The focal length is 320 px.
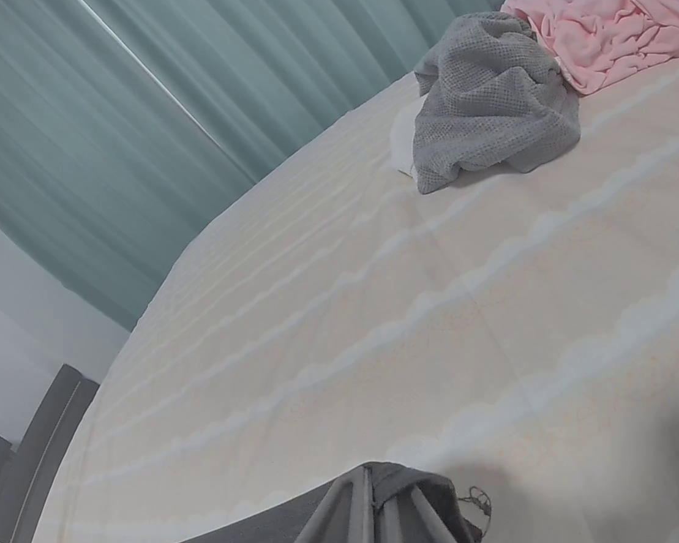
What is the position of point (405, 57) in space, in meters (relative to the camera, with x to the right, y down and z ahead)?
(0.262, -0.920, 1.224)

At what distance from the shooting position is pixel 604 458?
71 millimetres

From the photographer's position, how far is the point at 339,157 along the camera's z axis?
0.59 meters

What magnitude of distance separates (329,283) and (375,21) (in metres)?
1.37

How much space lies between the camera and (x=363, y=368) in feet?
0.57

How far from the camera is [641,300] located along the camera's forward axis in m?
0.10

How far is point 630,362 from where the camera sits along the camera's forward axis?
3.34 inches

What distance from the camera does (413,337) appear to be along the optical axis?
6.54 inches

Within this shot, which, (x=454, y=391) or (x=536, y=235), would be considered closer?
(x=454, y=391)

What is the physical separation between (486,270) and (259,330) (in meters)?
0.21

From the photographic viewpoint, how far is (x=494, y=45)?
204 millimetres

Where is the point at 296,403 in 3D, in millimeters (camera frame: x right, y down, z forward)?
(-28, 82, 189)

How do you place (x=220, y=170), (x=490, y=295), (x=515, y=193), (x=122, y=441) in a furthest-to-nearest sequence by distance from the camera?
(x=220, y=170) → (x=122, y=441) → (x=515, y=193) → (x=490, y=295)

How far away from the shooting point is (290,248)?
0.40 metres

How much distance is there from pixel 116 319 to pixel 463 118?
8.748ft

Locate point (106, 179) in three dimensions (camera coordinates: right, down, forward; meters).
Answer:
(-1.311, -0.545, 1.564)

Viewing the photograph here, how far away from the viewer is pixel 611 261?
0.382 feet

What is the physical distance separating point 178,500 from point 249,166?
1513mm

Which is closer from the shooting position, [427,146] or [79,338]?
[427,146]

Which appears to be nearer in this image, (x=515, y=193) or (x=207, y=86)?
(x=515, y=193)

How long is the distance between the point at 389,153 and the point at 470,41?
20.6 cm

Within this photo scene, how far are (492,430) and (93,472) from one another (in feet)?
1.88

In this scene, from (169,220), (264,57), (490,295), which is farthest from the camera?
(169,220)
